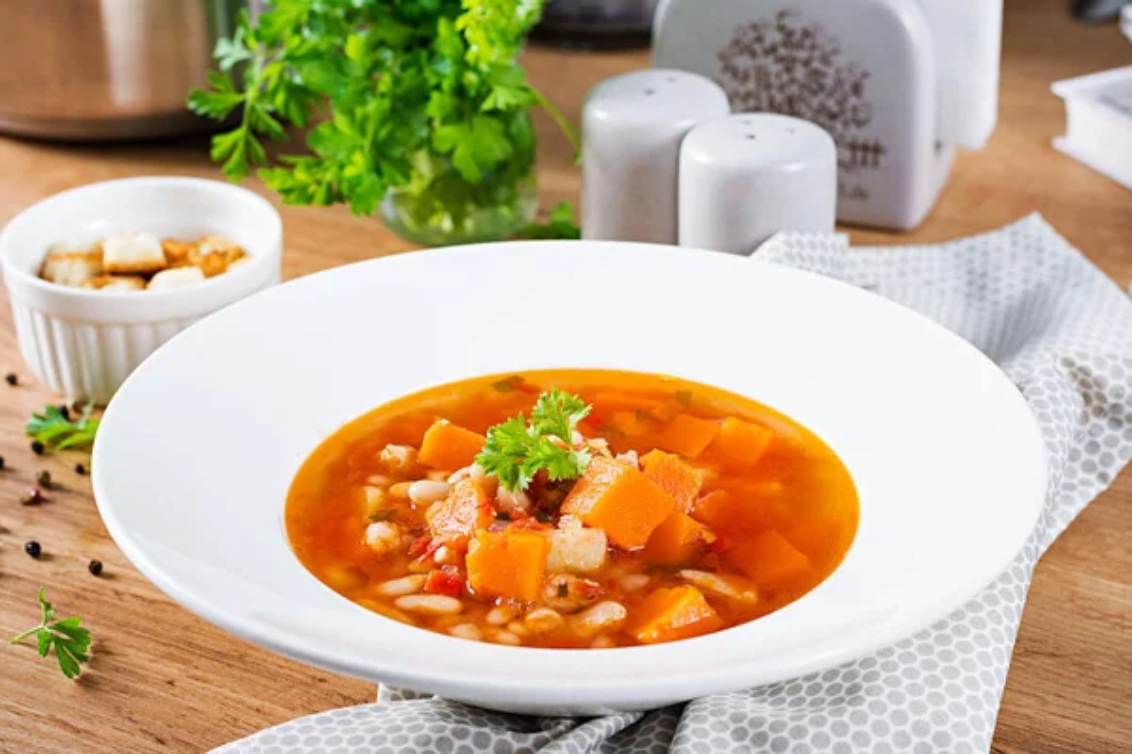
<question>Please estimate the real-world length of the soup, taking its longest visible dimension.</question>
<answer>16 cm or so.</answer>
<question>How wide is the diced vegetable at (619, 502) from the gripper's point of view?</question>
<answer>I'd say 2 cm.</answer>
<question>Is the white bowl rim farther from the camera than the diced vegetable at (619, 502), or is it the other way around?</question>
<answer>The diced vegetable, I'd say.</answer>
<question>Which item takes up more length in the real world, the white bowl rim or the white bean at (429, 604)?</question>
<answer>The white bowl rim is larger.</answer>
